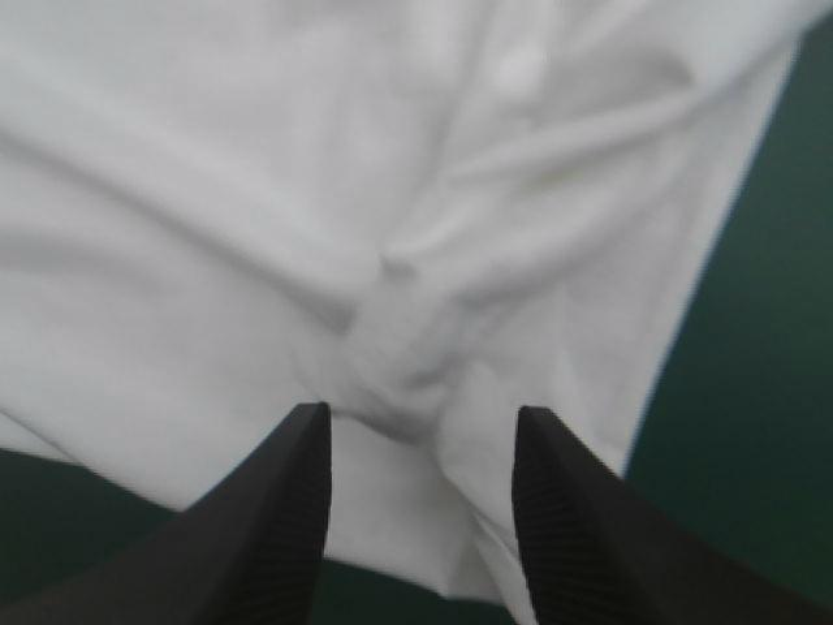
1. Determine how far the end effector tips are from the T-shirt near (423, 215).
about 0.076 meters
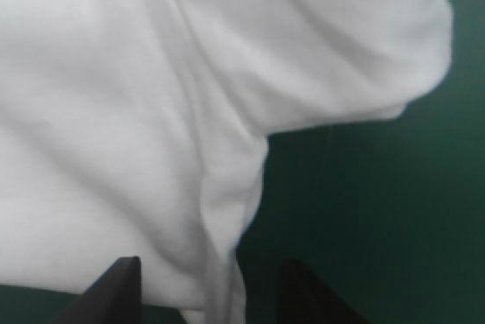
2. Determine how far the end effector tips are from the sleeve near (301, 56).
about 0.067 meters
